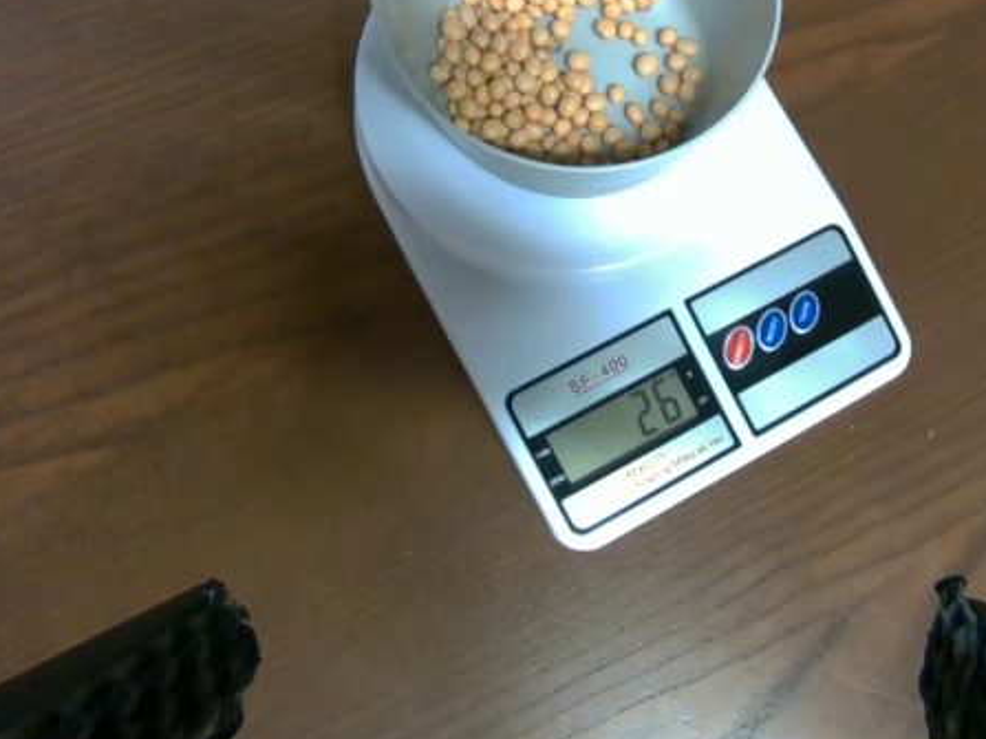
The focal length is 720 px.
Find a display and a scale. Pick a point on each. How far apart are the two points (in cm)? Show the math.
Display: pixel (656, 409), depth ≈ 25.4 cm
Scale: pixel (665, 309), depth ≈ 25.7 cm
Gap in the image plane ≈ 3.5 cm
Depth gap = 25.7 - 25.4 = 0.3 cm
Straight-line distance = √(gap in the image plane² + depth gap²) = √(3.5² + 0.3²) = 3.5 cm
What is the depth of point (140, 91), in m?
0.277
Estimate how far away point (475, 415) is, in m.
0.266
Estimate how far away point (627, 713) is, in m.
0.252
